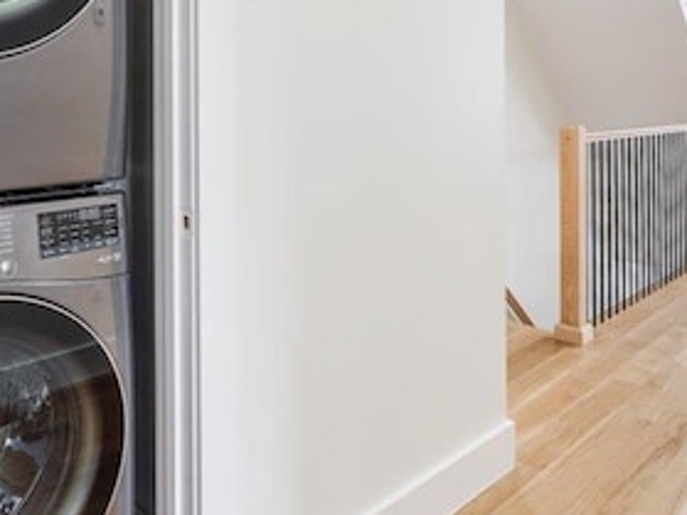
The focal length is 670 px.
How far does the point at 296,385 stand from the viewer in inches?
55.5

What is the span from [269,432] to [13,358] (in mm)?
550

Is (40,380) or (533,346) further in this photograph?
(533,346)

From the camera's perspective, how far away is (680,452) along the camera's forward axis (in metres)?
2.33

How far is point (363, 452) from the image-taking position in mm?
1606

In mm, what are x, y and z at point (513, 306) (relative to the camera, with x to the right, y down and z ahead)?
(951, 252, 4289)

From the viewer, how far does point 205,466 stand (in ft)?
3.92

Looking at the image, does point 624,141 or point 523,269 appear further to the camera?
point 523,269

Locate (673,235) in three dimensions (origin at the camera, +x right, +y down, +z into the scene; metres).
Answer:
(1.97, -0.19, 4.59)

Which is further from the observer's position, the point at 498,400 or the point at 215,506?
the point at 498,400

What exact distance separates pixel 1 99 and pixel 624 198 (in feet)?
11.8

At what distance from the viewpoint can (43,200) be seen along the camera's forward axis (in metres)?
0.98

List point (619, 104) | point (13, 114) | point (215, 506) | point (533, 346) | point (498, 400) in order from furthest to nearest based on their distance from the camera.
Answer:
point (619, 104) → point (533, 346) → point (498, 400) → point (215, 506) → point (13, 114)

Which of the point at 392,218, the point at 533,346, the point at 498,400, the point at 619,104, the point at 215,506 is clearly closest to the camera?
the point at 215,506

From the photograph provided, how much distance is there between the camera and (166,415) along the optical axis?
3.92ft

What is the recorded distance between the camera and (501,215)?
2.03m

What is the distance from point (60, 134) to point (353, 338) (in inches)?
31.8

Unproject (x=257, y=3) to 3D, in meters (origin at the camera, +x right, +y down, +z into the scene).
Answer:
(-0.16, -0.48, 1.20)

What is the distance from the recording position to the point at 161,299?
46.2 inches

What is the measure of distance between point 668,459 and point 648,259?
228 cm

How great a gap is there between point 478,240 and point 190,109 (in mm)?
1080

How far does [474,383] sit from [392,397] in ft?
1.26

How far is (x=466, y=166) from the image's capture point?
6.12ft
